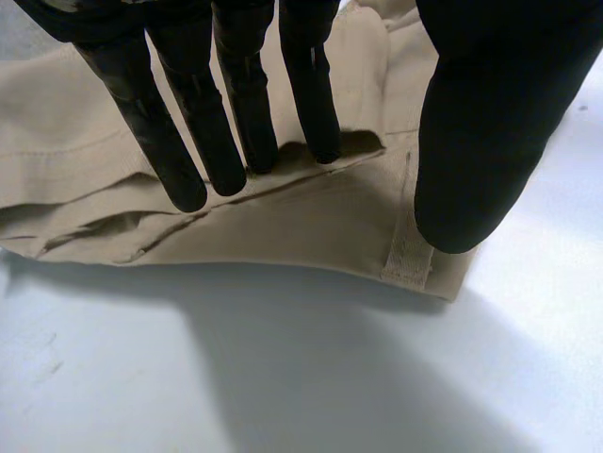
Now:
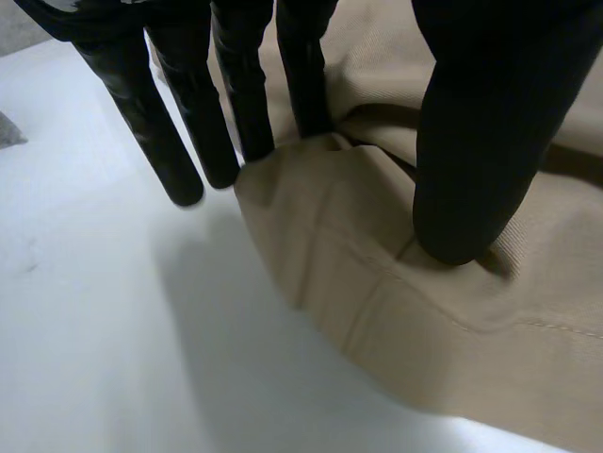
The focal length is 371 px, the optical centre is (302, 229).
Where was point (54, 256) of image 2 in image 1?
[81, 348]
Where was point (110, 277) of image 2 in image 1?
[152, 361]
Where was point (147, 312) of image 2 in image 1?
[204, 395]
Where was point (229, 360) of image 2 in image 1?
[321, 437]
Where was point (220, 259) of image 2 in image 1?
[277, 315]
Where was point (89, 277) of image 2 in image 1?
[126, 366]
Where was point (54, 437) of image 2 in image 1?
out of view
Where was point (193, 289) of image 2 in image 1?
[253, 356]
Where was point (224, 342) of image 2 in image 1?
[308, 414]
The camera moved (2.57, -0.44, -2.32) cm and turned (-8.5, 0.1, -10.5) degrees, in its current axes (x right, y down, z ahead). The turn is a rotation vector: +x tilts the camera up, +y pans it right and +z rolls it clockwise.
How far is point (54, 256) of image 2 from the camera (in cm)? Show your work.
Match in image 1: (81, 348)
Lens distortion: small
With the camera's turn undone = (81, 348) rotated by (8.5, -0.1, 10.5) degrees = (74, 249)
Parallax in x = 74 - 54 = 20 px
Pixels from centre = 74 - 302 = -228 px
Depth = (focal length · move right - pixels from centre · move ahead) / parallax = (371 · 2.57 - (-228) · (-2.32)) / 20 = (953.47 - 528.96) / 20 = 424.51 / 20 = 21.2 cm
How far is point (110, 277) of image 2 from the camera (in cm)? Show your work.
Match in image 1: (152, 361)
Lens distortion: small
With the camera's turn undone = (152, 361) rotated by (8.5, -0.1, 10.5) degrees = (141, 274)
Parallax in x = 141 - 110 = 31 px
Pixels from centre = 141 - 302 = -161 px
Depth = (focal length · move right - pixels from centre · move ahead) / parallax = (371 · 2.57 - (-161) · (-2.32)) / 31 = (953.47 - 373.52) / 31 = 579.95 / 31 = 18.7 cm
